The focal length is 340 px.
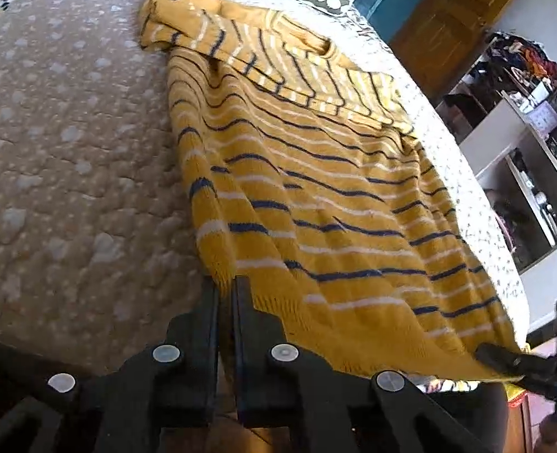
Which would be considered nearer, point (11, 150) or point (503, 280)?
point (11, 150)

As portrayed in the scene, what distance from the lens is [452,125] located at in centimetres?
218.5

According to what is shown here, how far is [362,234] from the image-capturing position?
28.0 centimetres

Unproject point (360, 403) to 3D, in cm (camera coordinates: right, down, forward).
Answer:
(2.1, 4.2, 7.1)

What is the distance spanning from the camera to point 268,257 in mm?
169

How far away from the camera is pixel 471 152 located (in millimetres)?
1719

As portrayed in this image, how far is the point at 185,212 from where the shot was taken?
0.21 m

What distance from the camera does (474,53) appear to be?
6.755ft

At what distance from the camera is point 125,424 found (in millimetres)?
54

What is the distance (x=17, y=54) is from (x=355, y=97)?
1.355ft

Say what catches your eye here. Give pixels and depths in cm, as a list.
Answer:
- yellow striped sweater (315, 181): 29.2 cm
- bed (18, 136): 17.1 cm

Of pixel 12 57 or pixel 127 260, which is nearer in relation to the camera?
pixel 127 260

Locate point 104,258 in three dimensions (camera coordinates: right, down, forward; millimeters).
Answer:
(-94, 19, 166)

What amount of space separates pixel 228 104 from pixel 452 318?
278mm

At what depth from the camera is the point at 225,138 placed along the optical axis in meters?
0.25

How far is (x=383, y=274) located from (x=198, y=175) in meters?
0.16

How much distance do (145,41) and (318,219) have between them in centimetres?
26.4

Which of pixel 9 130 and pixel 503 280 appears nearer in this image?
pixel 9 130
